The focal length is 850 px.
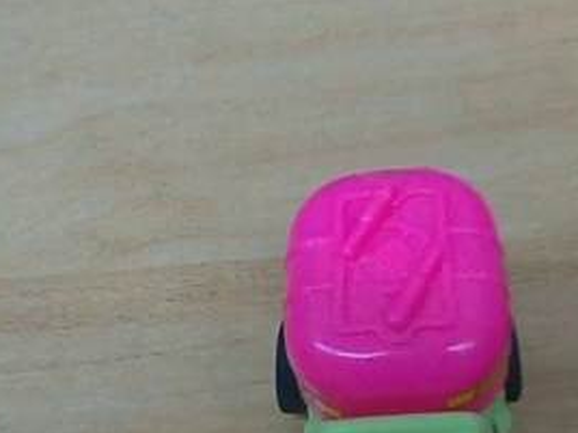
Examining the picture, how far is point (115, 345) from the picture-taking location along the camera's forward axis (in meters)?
0.130

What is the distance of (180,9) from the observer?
0.526 feet

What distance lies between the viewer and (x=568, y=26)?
5.85 inches

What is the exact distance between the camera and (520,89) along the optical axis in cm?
14.3

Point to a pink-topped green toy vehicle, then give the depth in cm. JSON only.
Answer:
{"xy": [395, 296], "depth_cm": 9.2}

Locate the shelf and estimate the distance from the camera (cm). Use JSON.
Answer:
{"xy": [59, 78], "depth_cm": 15.5}

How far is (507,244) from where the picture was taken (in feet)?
0.426

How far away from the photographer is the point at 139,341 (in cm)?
13.0

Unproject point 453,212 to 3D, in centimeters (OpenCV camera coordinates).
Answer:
(1.9, -0.1, 9.7)

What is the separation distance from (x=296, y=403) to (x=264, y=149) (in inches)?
1.82

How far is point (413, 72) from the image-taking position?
0.484 feet

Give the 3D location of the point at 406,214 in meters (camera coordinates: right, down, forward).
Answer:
(0.014, 0.000, 0.097)

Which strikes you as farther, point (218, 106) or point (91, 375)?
point (218, 106)

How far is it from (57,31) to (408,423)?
105mm

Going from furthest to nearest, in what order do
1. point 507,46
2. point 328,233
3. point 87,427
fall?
point 507,46 → point 87,427 → point 328,233

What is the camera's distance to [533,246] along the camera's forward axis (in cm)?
12.9

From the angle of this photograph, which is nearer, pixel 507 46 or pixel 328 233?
pixel 328 233

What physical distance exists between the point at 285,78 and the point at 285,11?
1.5 cm

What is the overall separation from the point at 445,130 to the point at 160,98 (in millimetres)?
49
